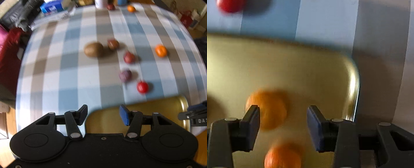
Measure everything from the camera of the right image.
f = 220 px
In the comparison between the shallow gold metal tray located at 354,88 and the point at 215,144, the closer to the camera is the point at 215,144.
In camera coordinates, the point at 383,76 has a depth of 23.9 centimetres.
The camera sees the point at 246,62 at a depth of 23.9 centimetres.
